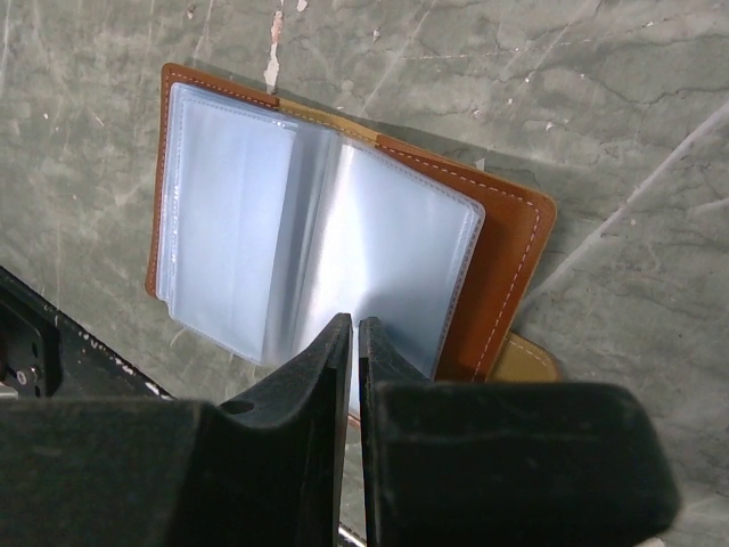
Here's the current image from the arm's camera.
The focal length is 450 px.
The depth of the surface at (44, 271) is 11.0 inches.
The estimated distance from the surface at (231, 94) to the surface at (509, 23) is 3.9 inches.
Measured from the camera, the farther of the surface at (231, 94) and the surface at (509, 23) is the surface at (231, 94).
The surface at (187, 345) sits 8.8 inches from the camera.
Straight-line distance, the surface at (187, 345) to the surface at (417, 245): 5.6 inches.
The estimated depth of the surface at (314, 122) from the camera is 6.0 inches.
